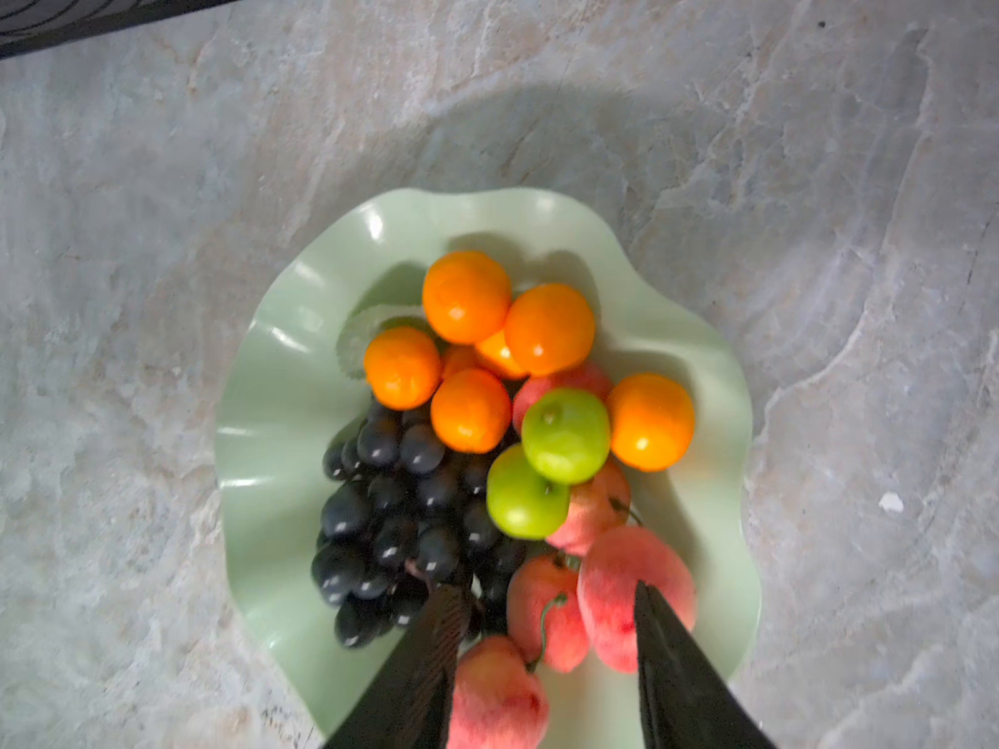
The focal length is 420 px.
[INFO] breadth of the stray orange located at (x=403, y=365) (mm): 31
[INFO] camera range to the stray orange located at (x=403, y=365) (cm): 16.9
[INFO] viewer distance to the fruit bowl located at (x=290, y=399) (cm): 19.5
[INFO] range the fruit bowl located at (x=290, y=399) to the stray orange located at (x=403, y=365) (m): 0.068
